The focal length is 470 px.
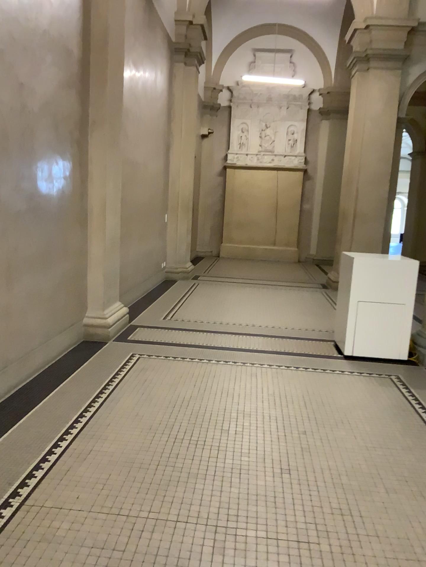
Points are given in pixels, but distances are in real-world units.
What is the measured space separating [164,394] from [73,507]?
1380 mm

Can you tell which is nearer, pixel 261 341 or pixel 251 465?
pixel 251 465

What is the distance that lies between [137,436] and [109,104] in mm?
3331

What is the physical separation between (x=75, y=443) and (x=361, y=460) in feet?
5.38

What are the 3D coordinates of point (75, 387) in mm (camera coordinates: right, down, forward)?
(-1033, 790, 3535)

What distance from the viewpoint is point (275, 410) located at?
3.33 metres

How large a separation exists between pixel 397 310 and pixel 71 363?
10.1ft

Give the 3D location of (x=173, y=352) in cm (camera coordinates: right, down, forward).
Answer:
(-39, 67, 448)

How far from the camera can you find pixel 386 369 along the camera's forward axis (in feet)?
14.2

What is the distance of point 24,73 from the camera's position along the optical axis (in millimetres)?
3234

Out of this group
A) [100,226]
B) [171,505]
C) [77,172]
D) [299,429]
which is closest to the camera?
[171,505]

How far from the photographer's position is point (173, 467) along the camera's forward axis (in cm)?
252

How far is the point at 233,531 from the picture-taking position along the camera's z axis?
2041 millimetres

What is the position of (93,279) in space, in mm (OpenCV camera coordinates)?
(-1230, -28, 4828)

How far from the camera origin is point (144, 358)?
4.25m

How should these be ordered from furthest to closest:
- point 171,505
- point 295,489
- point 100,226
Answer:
1. point 100,226
2. point 295,489
3. point 171,505

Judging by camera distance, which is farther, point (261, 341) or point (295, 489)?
point (261, 341)

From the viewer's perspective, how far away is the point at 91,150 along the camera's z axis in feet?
15.1

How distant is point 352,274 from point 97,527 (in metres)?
3.34

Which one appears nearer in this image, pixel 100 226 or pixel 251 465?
pixel 251 465

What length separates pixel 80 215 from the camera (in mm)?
4520

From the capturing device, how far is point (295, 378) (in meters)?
3.99

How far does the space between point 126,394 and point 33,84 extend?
7.61 feet
